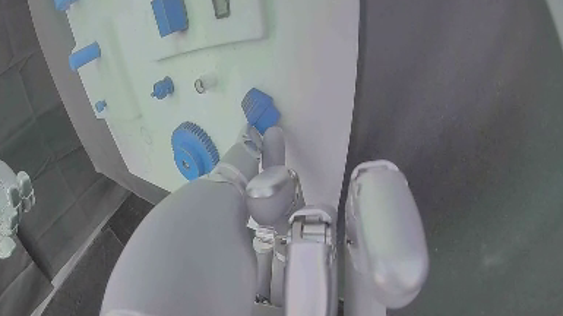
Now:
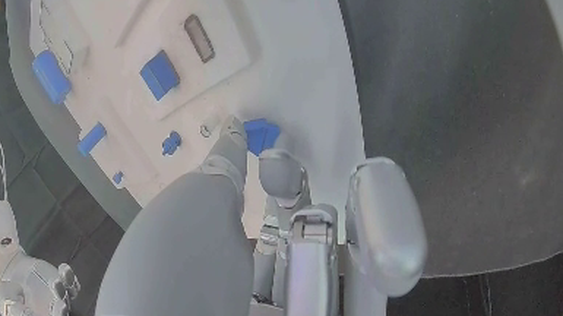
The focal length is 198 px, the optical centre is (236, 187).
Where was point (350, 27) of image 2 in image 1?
[364, 44]
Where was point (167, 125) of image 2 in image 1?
[163, 67]
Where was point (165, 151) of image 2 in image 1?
[155, 94]
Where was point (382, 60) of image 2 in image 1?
[385, 88]
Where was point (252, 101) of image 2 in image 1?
[252, 74]
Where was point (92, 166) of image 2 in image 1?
[78, 85]
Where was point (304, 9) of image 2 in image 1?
[327, 8]
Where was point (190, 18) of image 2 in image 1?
out of view
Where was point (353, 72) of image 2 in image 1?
[355, 86]
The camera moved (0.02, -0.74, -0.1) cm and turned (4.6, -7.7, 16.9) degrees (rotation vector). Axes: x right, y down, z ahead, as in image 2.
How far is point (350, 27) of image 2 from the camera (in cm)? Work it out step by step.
Match in image 1: (364, 44)
Lens distortion: too large to triangulate
Depth ≈ 8.1 cm
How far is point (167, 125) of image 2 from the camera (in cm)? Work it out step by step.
Match in image 1: (163, 67)
Lens distortion: too large to triangulate
Depth ≈ 17.9 cm
